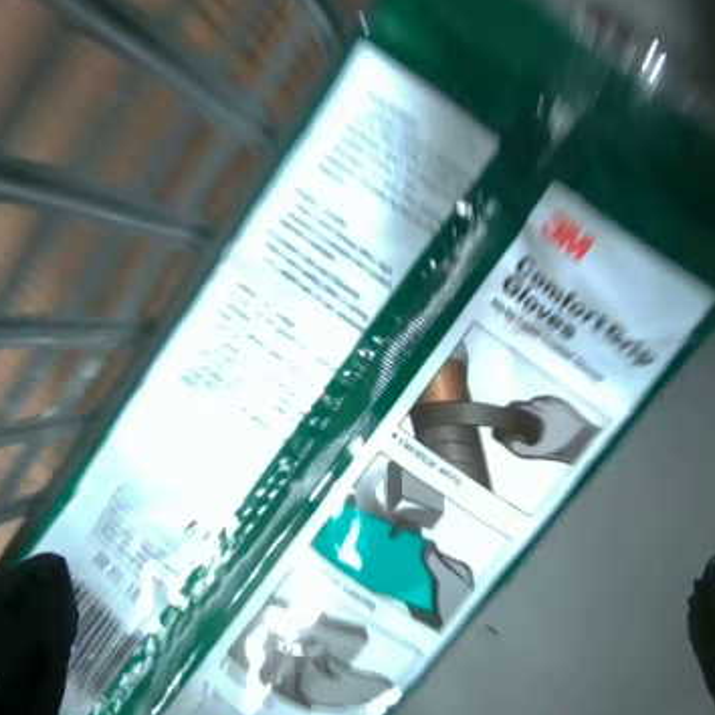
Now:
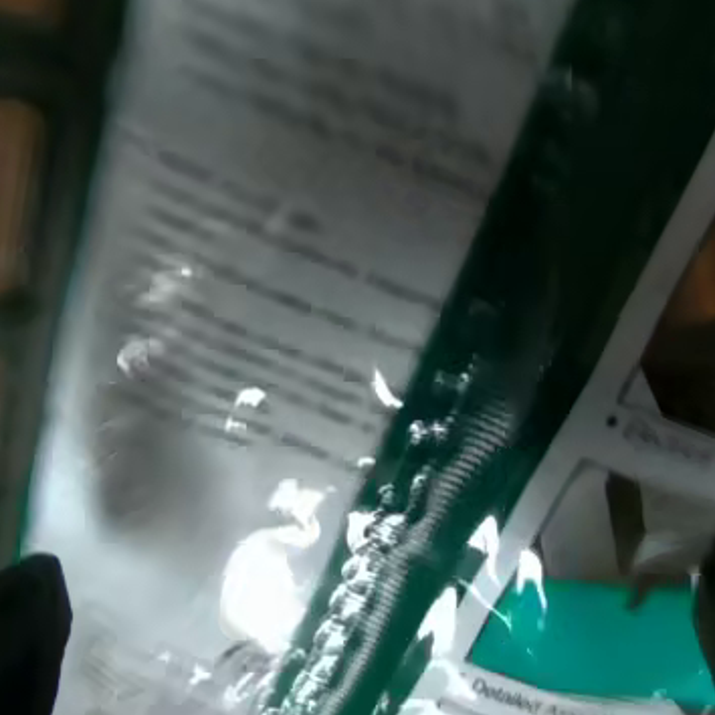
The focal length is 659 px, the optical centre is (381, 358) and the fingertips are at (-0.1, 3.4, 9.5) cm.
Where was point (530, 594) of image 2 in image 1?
[346, 516]
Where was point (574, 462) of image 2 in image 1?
[376, 451]
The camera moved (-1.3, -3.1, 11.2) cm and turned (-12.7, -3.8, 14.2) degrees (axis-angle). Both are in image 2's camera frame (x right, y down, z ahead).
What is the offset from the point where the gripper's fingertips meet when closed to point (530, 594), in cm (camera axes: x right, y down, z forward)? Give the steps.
Same point in image 1: (346, 516)
Lens distortion: small
With the camera's turn undone = (346, 516) rotated by (12.7, 3.8, -14.2) degrees = (411, 367)
Parallax in y = 367 − 594 = -227 px
Pixels from centre = 367 − 358 = 9 px
Depth = (focal length × move down − pixels from centre × move ahead) / parallax = (659 × (-3.1) − 9 × 11.2) / (-227) = (-2042.9 − 100.8) / (-227) = -2143.7 / (-227) = 9.4 cm
Right of the camera = (x − centre x) × depth / focal length = (530 − 381) × 9.4 / 659 = 2.1 cm
Down from the camera = (y − centre y) × depth / focal length = (594 − 358) × 9.4 / 659 = 3.4 cm
From the fingertips = (right, down, depth) − fingertips = (2.1, 3.4, 9.4) − (-0.1, 3.4, 9.5) = (2.2, 0.0, -0.1) cm
Between the fingers? maybe
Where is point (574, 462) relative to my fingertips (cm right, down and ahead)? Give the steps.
Same point in image 1: (376, 451)
Lens distortion: small
With the camera's turn undone = (376, 451) rotated by (12.7, 3.8, -14.2) degrees = (424, 299)
Parallax in y = 299 − 462 = -163 px
Pixels from centre = 299 − 358 = -59 px
Depth = (focal length × move down − pixels from centre × move ahead) / parallax = (659 × (-3.1) − (-59) × 11.2) / (-163) = (-2042.9 − (-660.8)) / (-163) = -1382.1 / (-163) = 8.5 cm
Right of the camera = (x − centre x) × depth / focal length = (574 − 381) × 8.5 / 659 = 2.5 cm
Down from the camera = (y − centre y) × depth / focal length = (462 − 358) × 8.5 / 659 = 1.3 cm
From the fingertips = (right, down, depth) − fingertips = (2.5, 1.3, 8.5) − (-0.1, 3.4, 9.5) = (2.6, -2.1, -1.0) cm
Between the fingers? no
